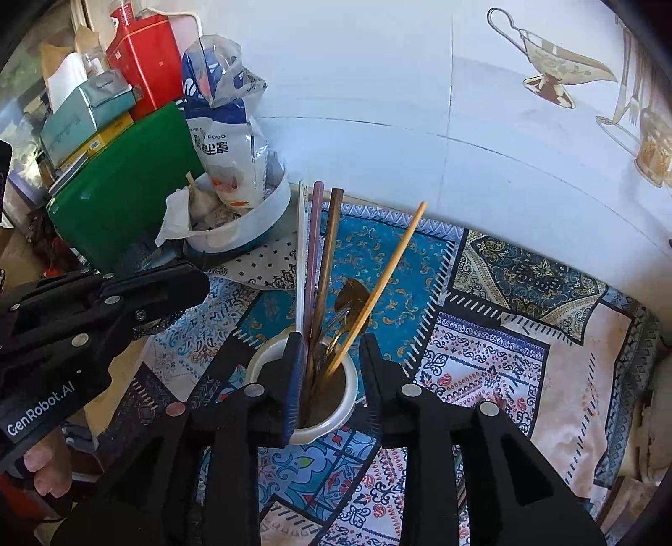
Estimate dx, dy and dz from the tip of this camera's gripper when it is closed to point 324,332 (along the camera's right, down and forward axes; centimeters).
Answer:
(-0.5, 0.7, 7.1)

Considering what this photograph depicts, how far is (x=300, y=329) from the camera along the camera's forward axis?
20.3 centimetres

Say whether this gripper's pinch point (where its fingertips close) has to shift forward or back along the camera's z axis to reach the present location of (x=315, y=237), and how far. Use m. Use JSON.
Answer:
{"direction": "forward", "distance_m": 0.052}

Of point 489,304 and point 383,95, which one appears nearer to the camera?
point 383,95

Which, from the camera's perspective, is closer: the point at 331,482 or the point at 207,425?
the point at 207,425

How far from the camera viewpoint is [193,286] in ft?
0.352

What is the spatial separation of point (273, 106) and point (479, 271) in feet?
1.234

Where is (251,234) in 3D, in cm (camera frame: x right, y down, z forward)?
(-10.1, -5.7, 32.7)

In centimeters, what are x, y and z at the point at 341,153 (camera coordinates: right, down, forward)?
(1.7, -16.9, 32.5)

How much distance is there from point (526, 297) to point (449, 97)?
0.915 feet

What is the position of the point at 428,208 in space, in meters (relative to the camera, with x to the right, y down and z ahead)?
(0.134, -0.093, 0.320)

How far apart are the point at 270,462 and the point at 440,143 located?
1.316ft

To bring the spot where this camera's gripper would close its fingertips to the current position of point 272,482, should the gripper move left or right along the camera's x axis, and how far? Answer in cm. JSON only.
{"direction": "left", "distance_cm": 6.3}

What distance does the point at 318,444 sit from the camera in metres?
0.237

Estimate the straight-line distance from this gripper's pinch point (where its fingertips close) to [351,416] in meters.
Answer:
0.169

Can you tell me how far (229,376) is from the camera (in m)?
0.296

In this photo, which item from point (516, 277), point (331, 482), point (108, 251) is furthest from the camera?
point (108, 251)

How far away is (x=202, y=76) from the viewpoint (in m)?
0.178

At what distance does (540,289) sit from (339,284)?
29.3 centimetres

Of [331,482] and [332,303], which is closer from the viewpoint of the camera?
[331,482]

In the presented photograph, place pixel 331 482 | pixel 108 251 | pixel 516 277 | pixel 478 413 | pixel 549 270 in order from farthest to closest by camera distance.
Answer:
pixel 108 251
pixel 516 277
pixel 549 270
pixel 331 482
pixel 478 413

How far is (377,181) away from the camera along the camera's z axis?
0.334 m

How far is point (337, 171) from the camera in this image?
0.356 metres

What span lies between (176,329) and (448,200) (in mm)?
429

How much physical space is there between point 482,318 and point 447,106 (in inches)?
10.02

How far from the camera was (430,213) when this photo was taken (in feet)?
1.070

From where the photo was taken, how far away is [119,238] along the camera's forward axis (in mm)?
327
